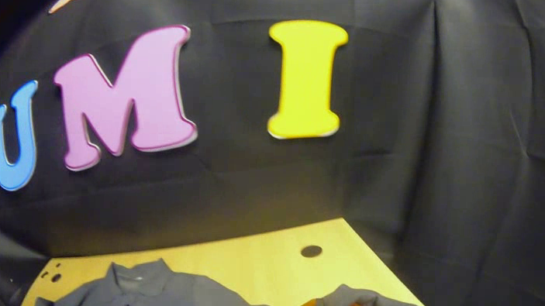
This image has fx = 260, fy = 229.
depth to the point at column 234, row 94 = 506 millimetres.
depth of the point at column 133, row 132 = 478 millimetres.
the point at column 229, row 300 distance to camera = 387 millimetres.
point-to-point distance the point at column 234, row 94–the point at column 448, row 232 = 632 millimetres.
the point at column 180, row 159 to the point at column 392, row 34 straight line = 613 millimetres.
